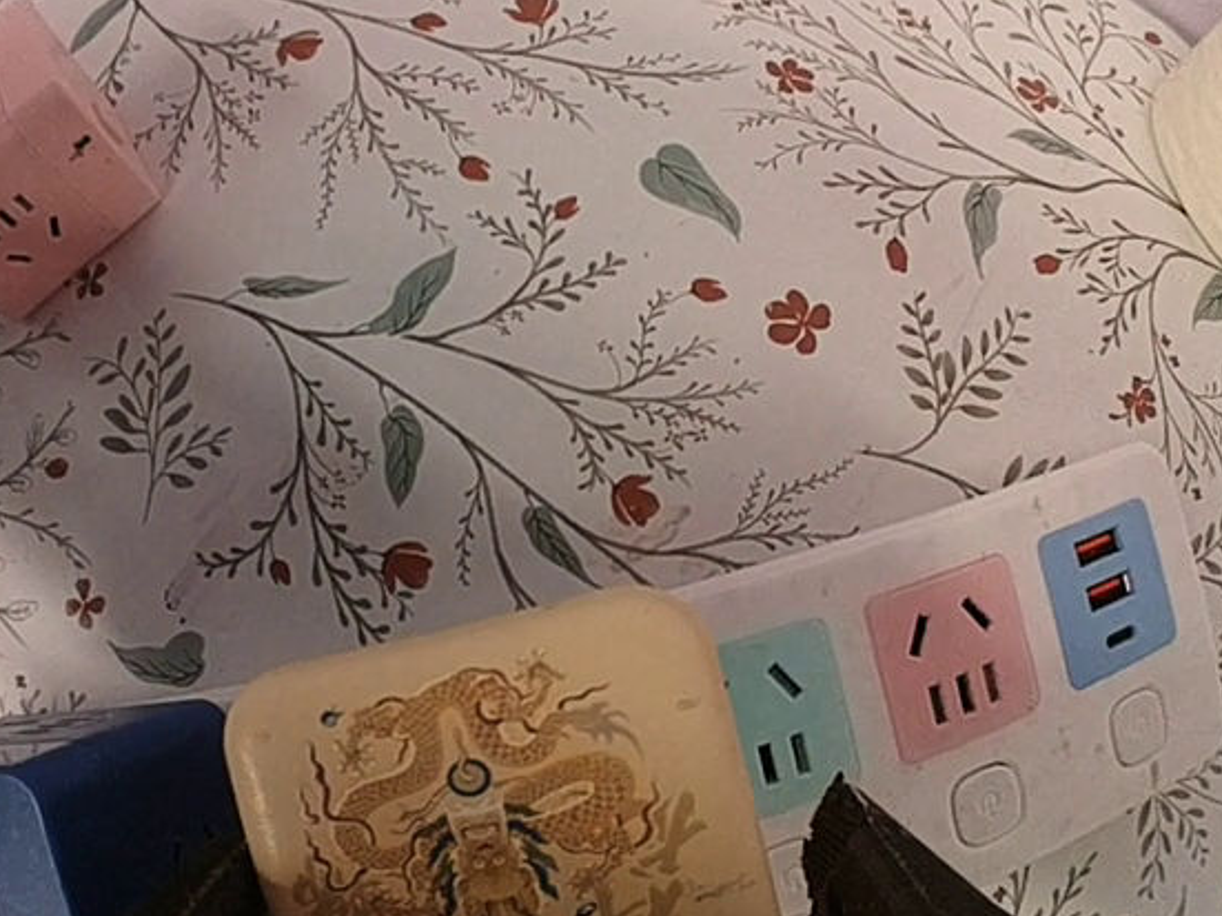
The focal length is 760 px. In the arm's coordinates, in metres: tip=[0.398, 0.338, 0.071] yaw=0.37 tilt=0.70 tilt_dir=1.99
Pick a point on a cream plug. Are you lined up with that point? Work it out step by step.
Cream plug: at (495, 806)
Going straight down, the gripper lands at: (554, 840)
Offset right in the picture ≈ -0.004 m
Offset up in the picture ≈ 0.011 m
Picture right, in the arm's axes = (cos(yaw), sin(yaw)) = (cos(0.37), sin(0.37)) = (0.932, 0.362)
Picture up, in the arm's axes = (-sin(yaw), cos(yaw)) = (-0.362, 0.932)
Move = offset right × picture right + offset up × picture up = -0.004 × (0.932, 0.362) + 0.011 × (-0.362, 0.932) = (-0.008, 0.009) m
Target = tip + move = (0.398, 0.338) + (-0.008, 0.009) = (0.390, 0.347) m
Distance to move = √((-0.008)² + 0.009²) = 0.012 m
Lined up (within 0.02 m)? 0.012 < 0.02, so yes
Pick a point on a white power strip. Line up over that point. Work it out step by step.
White power strip: at (1143, 737)
Going straight down, the gripper lands at: (554, 840)
Offset right in the picture ≈ 0.125 m
Offset up in the picture ≈ -0.004 m
Picture right, in the arm's axes = (cos(yaw), sin(yaw)) = (cos(0.37), sin(0.37)) = (0.932, 0.362)
Picture up, in the arm's axes = (-sin(yaw), cos(yaw)) = (-0.362, 0.932)
Move = offset right × picture right + offset up × picture up = 0.125 × (0.932, 0.362) + (-0.004) × (-0.362, 0.932) = (0.118, 0.042) m
Target = tip + move = (0.398, 0.338) + (0.118, 0.042) = (0.516, 0.380) m
Distance to move = √(0.118² + 0.042²) = 0.125 m
Already lined up (within 0.02 m)? 0.125 ≥ 0.02, so no
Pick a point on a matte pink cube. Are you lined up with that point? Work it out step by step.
Matte pink cube: at (14, 149)
Going straight down, the gripper lands at: (554, 840)
Offset right in the picture ≈ -0.127 m
Offset up in the picture ≈ 0.137 m
Picture right, in the arm's axes = (cos(yaw), sin(yaw)) = (cos(0.37), sin(0.37)) = (0.932, 0.362)
Picture up, in the arm's axes = (-sin(yaw), cos(yaw)) = (-0.362, 0.932)
Move = offset right × picture right + offset up × picture up = -0.127 × (0.932, 0.362) + 0.137 × (-0.362, 0.932) = (-0.168, 0.082) m
Target = tip + move = (0.398, 0.338) + (-0.168, 0.082) = (0.230, 0.420) m
Distance to move = √((-0.168)² + 0.082²) = 0.187 m
Lined up (within 0.02 m)? 0.187 ≥ 0.02, so no
